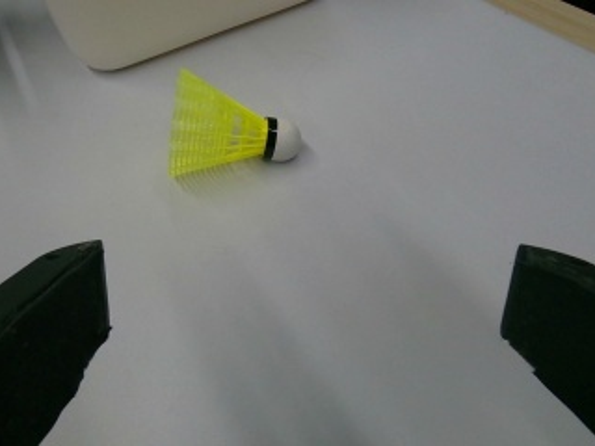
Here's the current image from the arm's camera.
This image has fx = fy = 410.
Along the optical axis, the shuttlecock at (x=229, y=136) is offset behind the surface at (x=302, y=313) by 3.9 cm.
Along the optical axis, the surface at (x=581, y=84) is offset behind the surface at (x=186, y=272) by 9.1 cm.
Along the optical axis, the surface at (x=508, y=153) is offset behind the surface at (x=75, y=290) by 20.3 cm.
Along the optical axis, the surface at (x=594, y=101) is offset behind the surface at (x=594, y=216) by 5.9 cm.
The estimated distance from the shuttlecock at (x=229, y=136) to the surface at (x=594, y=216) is 21.0 cm.
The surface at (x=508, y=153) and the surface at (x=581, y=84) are 9.8 cm apart.
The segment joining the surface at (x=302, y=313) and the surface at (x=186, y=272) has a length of 6.6 cm.
